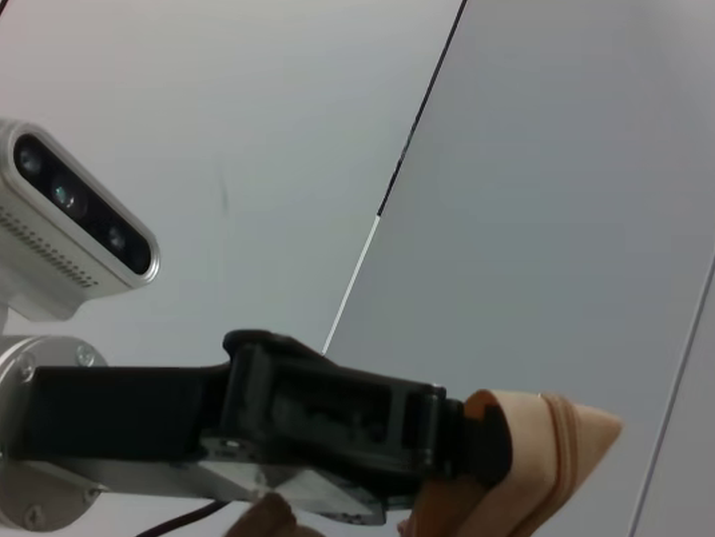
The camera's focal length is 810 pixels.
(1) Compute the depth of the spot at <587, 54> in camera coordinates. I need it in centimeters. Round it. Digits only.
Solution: 72
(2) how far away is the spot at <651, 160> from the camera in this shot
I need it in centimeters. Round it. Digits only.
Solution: 62
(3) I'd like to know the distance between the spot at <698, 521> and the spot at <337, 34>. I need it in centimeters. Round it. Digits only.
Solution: 59
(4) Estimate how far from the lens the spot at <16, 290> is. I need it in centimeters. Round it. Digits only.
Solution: 27
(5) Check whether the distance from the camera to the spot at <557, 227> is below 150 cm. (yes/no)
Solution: Yes.
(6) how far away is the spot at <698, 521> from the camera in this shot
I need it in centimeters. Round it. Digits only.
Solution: 49
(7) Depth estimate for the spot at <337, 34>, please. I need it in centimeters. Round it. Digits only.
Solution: 85
